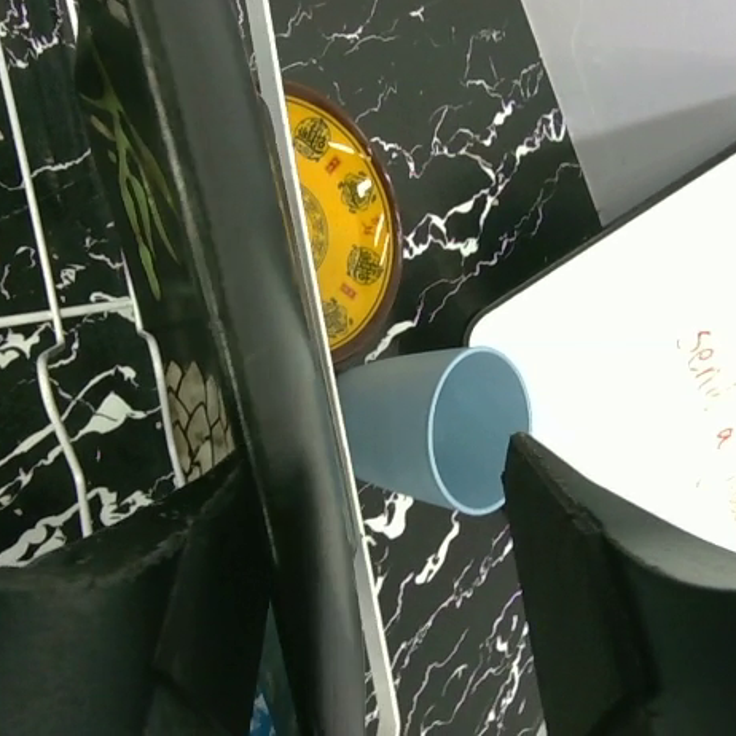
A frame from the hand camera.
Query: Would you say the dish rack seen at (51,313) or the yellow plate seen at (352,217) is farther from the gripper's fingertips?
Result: the yellow plate
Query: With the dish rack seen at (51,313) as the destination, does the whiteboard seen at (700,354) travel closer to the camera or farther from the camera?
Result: closer
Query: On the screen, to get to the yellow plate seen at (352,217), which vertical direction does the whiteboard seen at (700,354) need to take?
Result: up
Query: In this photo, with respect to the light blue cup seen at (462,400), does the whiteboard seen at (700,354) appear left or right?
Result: right
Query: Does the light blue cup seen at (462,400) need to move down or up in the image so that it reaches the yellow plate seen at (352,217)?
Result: up
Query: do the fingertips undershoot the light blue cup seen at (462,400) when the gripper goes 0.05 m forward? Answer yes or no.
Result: yes
